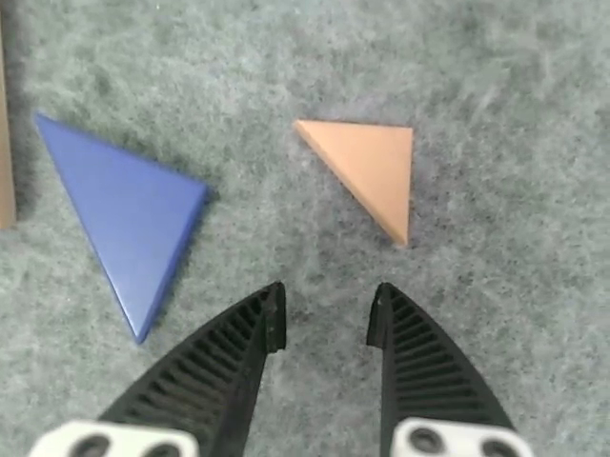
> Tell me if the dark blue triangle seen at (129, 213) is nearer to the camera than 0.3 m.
yes
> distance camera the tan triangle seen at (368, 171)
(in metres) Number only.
0.122
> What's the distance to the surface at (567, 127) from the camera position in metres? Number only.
0.139
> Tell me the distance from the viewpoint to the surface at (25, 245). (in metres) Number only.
0.120
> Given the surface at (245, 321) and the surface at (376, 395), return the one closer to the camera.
surface at (245, 321)
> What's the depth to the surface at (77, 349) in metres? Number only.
0.123
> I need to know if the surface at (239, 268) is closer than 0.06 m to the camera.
no
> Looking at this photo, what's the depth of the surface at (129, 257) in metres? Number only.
0.115
